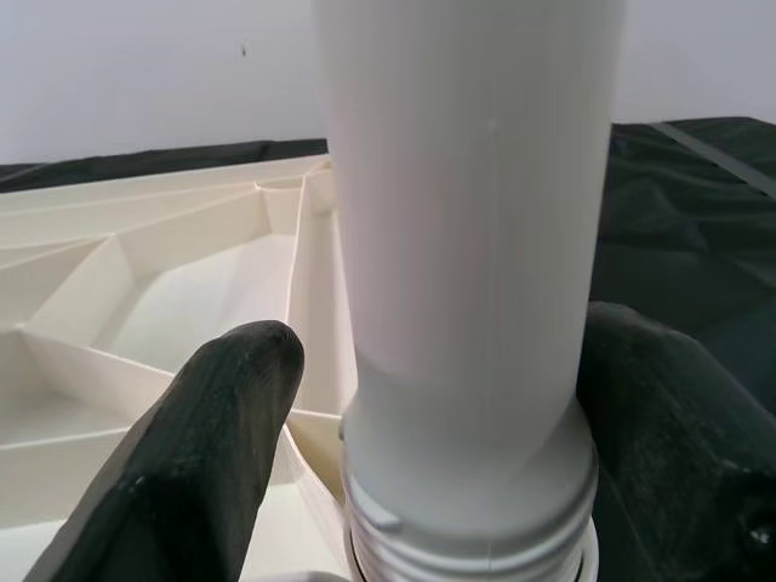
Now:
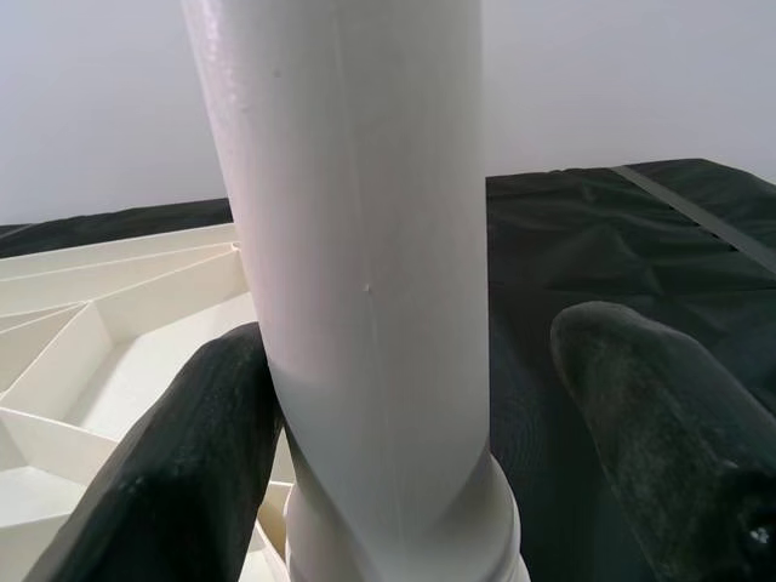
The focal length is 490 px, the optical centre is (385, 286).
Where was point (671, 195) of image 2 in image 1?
[715, 153]
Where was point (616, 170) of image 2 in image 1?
[655, 126]
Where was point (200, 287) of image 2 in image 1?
[224, 226]
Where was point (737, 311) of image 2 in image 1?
out of view
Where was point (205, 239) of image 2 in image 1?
[228, 178]
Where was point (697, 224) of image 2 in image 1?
[744, 183]
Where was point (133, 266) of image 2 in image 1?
[155, 202]
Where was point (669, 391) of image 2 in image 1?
on the gripper
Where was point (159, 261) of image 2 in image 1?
[181, 198]
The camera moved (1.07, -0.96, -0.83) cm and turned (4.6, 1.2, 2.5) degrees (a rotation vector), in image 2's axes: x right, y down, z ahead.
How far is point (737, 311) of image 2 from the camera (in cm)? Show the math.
In image 1: out of view, so can't triangulate
Estimated depth ≈ 23.5 cm
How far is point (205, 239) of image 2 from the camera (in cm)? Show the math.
In image 1: (228, 178)
Lens distortion: small
Corrected for the turn = (228, 178) rotated by (-4.6, -1.2, -2.5) degrees = (215, 225)
Parallax in y = 225 − 239 = -14 px
Pixels from centre = 225 − 286 = -61 px
Depth = (focal length × move down − pixels from centre × move ahead) / parallax = (490 × (-0.96) − (-61) × (-0.83)) / (-14) = (-470.4 − 50.63) / (-14) = -521.03 / (-14) = 37.2 cm
